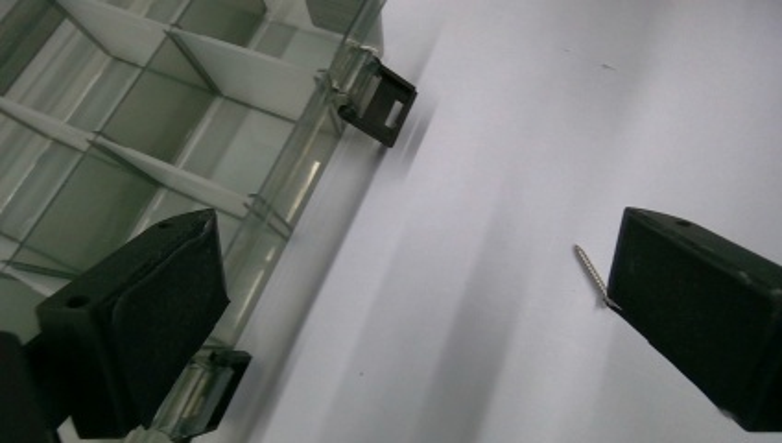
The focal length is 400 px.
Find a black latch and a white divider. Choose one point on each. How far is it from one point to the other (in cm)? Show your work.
Black latch: at (375, 111), depth ≈ 15.4 cm
White divider: at (268, 83), depth ≈ 15.3 cm
Difference in the image plane ≈ 4.2 cm
Depth difference = 15.4 - 15.3 = 0.1 cm
Straight-line distance = √(difference in the image plane² + depth difference²) = √(4.2² + 0.1²) = 4.2 cm
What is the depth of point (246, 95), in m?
0.171
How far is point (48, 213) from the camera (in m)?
0.127
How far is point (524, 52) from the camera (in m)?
0.181
